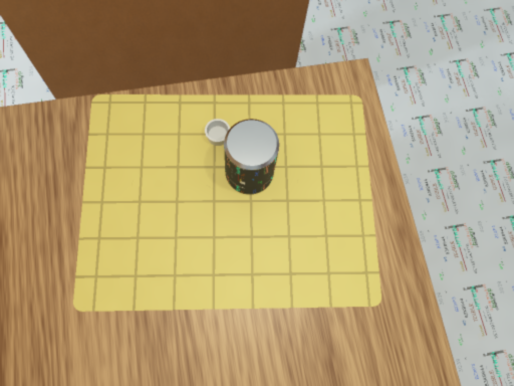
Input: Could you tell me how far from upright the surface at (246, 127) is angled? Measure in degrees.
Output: approx. 89 degrees
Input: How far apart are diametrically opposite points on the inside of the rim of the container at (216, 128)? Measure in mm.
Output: approx. 33 millimetres
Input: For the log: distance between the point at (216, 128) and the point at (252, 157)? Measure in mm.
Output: approx. 149 millimetres
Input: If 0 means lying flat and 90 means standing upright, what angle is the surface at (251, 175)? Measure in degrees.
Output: approx. 90 degrees
